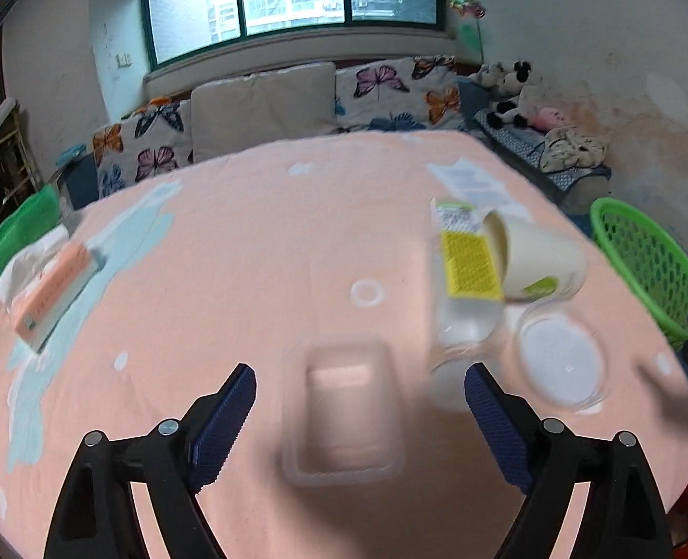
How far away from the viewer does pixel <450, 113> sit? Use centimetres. 105.6 cm
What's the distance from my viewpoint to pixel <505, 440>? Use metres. 0.067 m
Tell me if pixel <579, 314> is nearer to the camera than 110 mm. No
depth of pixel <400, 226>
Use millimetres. 298 mm
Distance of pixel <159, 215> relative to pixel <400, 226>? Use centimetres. 34.5 cm
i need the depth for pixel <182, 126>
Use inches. 36.9 in
